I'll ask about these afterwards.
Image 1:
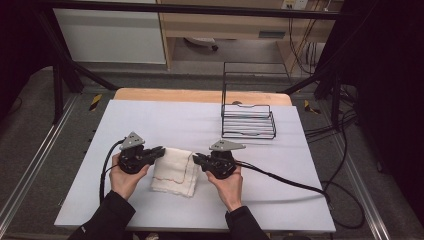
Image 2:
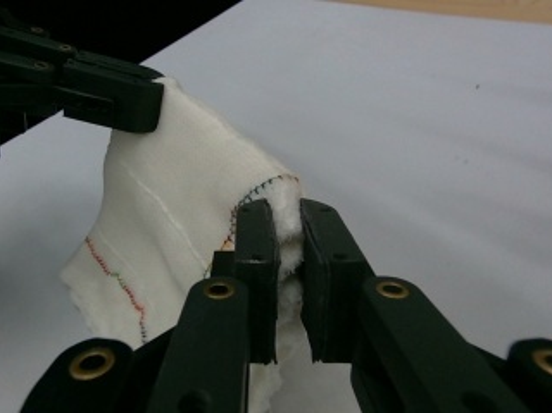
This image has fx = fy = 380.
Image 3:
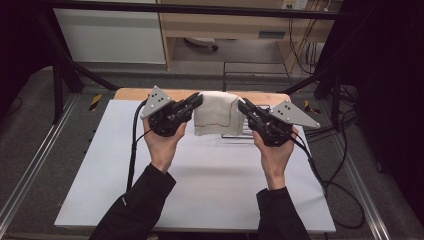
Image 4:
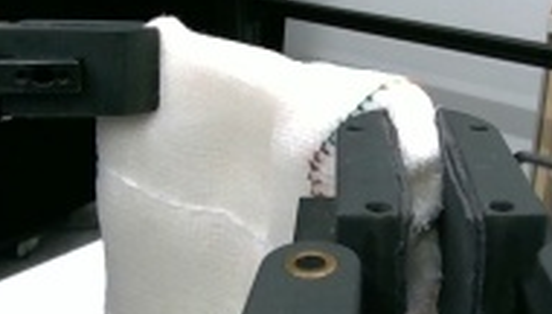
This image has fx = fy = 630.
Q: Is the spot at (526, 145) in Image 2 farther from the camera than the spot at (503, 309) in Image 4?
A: Yes.
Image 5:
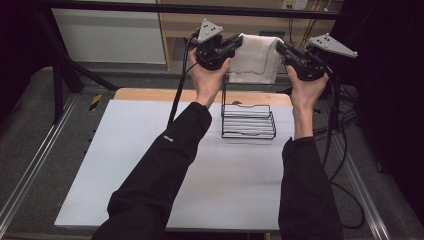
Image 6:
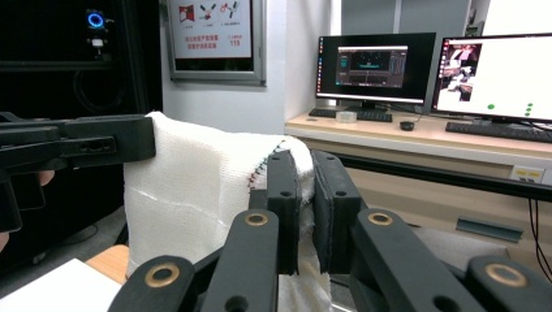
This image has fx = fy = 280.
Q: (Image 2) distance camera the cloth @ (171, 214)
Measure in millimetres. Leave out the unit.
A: 148
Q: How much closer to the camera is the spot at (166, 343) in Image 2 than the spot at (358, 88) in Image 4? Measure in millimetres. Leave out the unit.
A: 66
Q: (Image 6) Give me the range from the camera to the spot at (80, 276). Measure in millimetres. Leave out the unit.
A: 575
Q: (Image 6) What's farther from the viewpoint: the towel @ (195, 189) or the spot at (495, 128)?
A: spot at (495, 128)
